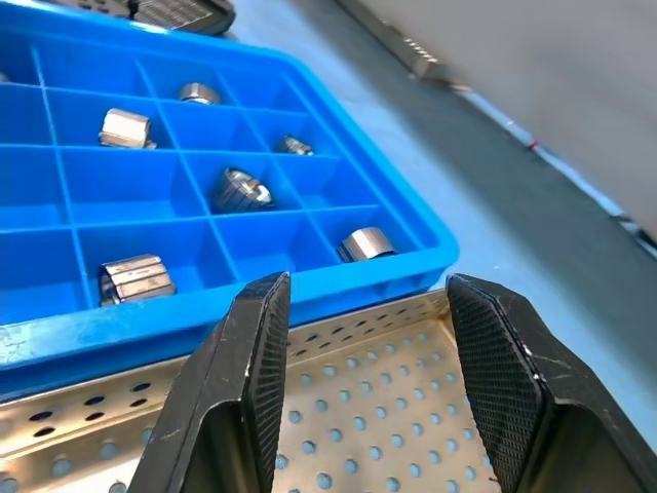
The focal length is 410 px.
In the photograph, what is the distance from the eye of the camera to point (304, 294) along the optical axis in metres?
0.16

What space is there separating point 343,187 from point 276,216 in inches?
3.15

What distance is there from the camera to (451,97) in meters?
0.61

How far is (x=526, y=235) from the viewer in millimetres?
381

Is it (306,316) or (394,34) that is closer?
(306,316)

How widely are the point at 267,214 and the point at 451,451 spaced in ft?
0.50

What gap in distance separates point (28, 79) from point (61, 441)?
19.6cm

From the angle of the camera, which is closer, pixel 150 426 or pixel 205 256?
pixel 150 426

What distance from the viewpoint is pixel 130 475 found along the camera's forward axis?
0.14 metres

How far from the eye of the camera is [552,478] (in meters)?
0.06

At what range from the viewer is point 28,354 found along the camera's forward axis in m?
0.11

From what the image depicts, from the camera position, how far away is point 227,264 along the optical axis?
0.598ft

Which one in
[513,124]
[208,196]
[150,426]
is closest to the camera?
[150,426]

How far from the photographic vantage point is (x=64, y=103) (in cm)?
20.8

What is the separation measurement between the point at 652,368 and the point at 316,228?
29.2 cm

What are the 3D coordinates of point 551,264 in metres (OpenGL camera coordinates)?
(0.206, -0.015, -0.361)

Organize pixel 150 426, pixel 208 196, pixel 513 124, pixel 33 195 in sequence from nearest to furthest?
pixel 150 426 < pixel 33 195 < pixel 208 196 < pixel 513 124

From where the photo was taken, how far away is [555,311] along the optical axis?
31.2 cm

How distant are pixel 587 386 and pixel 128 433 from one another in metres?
0.16

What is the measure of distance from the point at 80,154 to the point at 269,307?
0.16 metres

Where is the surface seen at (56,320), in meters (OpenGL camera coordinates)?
(-0.077, -0.021, -0.116)

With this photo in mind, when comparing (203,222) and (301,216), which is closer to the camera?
(203,222)

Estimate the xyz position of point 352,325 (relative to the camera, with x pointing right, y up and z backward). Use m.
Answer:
(0.015, -0.038, -0.199)
